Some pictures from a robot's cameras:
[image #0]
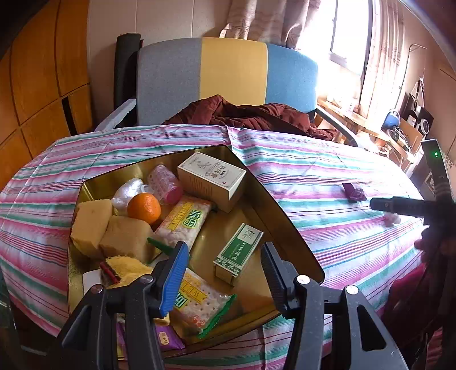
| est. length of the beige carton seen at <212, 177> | 11.0 cm |
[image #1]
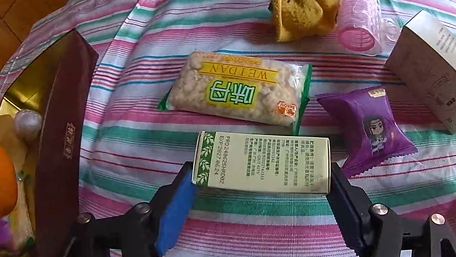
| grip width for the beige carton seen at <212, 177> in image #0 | 6.7 cm |
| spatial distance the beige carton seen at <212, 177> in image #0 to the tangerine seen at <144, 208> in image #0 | 10.7 cm |
